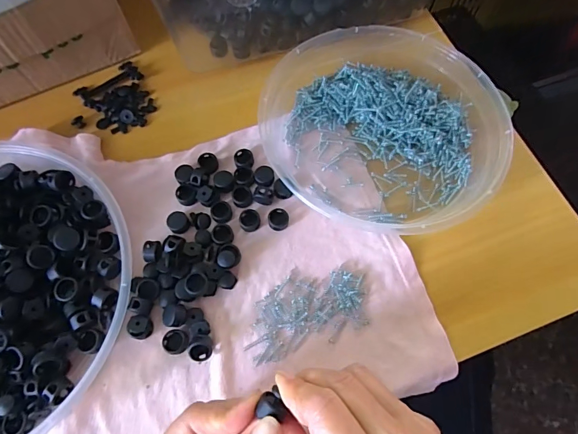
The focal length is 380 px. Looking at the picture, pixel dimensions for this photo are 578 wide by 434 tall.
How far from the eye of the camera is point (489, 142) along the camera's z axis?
1.080 feet

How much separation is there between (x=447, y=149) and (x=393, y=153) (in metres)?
0.05

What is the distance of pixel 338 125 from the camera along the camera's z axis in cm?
35.0

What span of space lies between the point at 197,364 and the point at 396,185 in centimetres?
21.6

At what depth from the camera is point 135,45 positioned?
1.273ft

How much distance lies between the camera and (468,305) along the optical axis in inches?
11.73

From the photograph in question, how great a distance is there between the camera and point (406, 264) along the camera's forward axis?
0.999ft

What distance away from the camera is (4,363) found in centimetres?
25.3

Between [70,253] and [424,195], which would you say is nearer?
[70,253]

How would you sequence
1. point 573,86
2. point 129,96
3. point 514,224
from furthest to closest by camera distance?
1. point 573,86
2. point 129,96
3. point 514,224

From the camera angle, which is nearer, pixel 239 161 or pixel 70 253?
pixel 70 253

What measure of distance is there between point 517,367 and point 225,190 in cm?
77.1

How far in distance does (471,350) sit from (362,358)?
0.267ft

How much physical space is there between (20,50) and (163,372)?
288 mm

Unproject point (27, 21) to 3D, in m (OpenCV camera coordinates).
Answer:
(-0.207, -0.155, 0.304)

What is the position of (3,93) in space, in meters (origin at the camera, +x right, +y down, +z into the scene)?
(-0.263, -0.113, 0.352)

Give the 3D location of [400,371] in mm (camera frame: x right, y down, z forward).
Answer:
(81, 112, 276)

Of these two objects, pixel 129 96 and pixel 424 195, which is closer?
pixel 424 195

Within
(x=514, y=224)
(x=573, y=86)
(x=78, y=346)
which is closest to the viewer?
(x=78, y=346)

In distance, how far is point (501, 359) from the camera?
2.589 feet

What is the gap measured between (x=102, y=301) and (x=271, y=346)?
0.13m

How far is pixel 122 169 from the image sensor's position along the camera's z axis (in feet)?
1.10

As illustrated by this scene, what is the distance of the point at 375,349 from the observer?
0.925 feet
